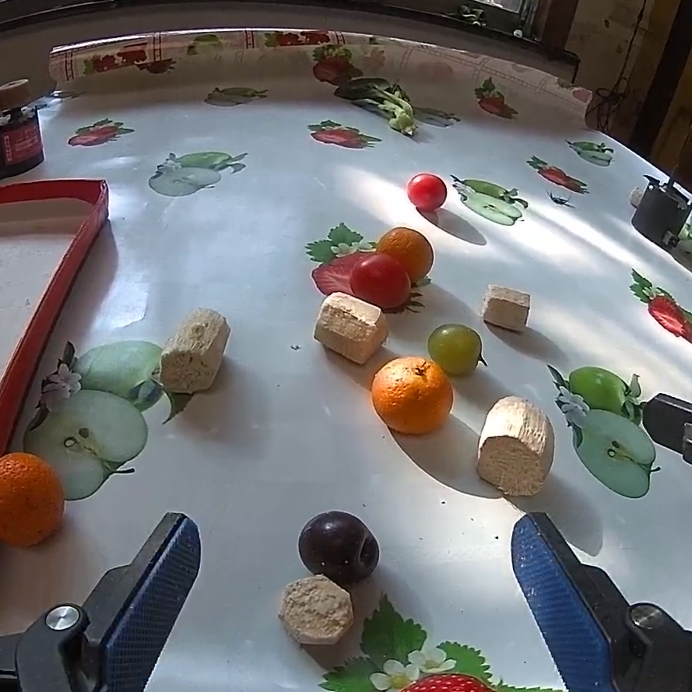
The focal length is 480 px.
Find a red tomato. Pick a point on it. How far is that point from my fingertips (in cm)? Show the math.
Where the fingertips would meet: pixel (353, 515), depth ≈ 13.1 cm
Red tomato: pixel (380, 281), depth ≈ 25.9 cm
Forward = object depth - fingertip depth = 25.9 - 13.1 = 12.8 cm
Right of the fingertips ≈ 1.5 cm
Down from the fingertips ≈ -9.5 cm
Straight-line distance = √(forward² + right² + down²) = √(12.8² + 1.5² + (-9.5)²) = 16.0 cm
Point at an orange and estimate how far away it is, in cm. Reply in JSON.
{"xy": [21, 492], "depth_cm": 13.6}
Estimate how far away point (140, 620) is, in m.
0.078
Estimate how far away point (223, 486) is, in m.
0.187
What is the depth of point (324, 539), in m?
0.155
